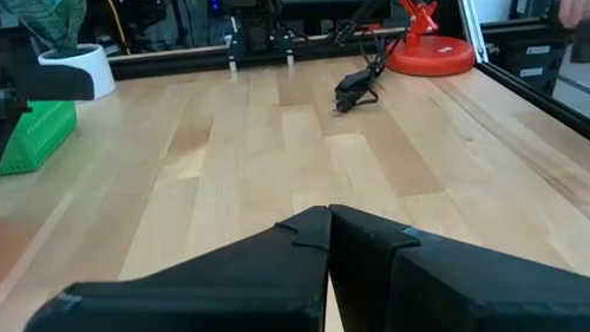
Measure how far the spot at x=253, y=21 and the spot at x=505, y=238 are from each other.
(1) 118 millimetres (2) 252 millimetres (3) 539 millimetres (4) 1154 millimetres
3
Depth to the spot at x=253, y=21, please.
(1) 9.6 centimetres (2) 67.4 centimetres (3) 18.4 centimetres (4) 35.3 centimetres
2
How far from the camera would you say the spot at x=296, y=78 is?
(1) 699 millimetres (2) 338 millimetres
1
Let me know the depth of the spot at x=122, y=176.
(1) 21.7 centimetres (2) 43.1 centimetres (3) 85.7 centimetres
2
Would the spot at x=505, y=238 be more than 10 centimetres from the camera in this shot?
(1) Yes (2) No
1
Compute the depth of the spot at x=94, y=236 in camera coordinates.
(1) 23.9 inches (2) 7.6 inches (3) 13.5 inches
3
